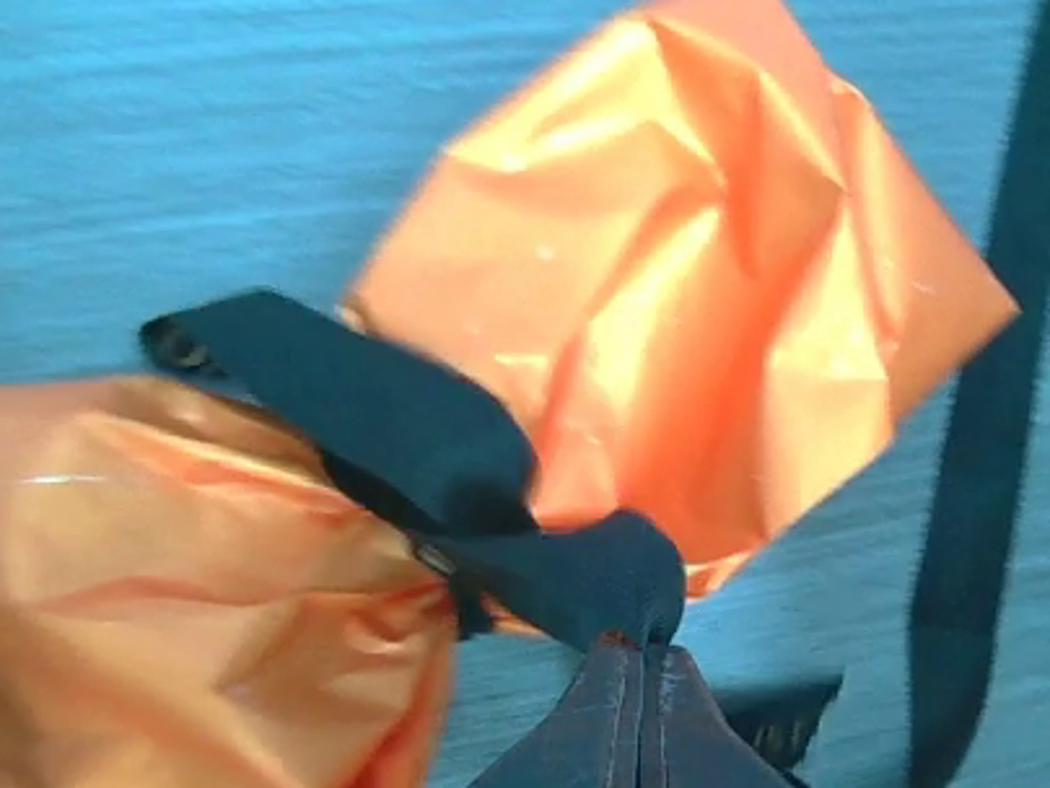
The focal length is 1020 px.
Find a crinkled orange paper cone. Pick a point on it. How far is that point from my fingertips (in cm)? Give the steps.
Where the fingertips would meet: at (640, 671), depth ≈ 14.9 cm
Crinkled orange paper cone: at (688, 257), depth ≈ 22.3 cm
Forward = object depth - fingertip depth = 22.3 - 14.9 = 7.4 cm
Right of the fingertips ≈ 0.9 cm
Down from the fingertips ≈ -8.2 cm
Distance = √(forward² + right² + down²) = √(7.4² + 0.9² + (-8.2)²) = 11.1 cm
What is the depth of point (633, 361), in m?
0.221
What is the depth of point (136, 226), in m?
0.249
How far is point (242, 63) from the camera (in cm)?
25.8
